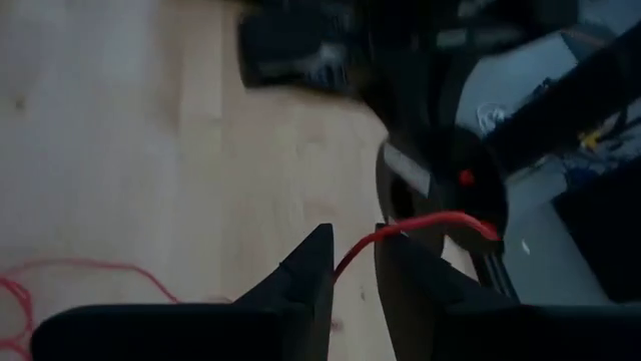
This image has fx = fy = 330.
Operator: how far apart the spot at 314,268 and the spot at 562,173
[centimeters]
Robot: Estimated: 247.7 cm.
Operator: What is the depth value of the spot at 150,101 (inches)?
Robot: Approximately 13.6 in.
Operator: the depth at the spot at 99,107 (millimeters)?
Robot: 322 mm or so.
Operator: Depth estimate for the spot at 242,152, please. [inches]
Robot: 14.1 in from the camera.
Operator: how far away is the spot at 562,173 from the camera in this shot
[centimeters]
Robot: The spot at 562,173 sits about 203.6 cm away.
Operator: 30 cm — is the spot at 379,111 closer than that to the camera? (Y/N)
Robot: Y.
